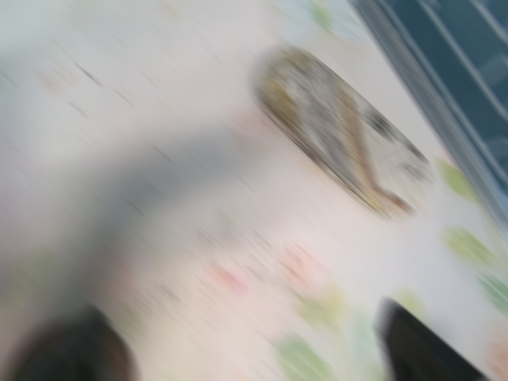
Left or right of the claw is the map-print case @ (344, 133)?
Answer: Right
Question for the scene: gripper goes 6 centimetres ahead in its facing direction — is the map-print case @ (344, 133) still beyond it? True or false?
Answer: True
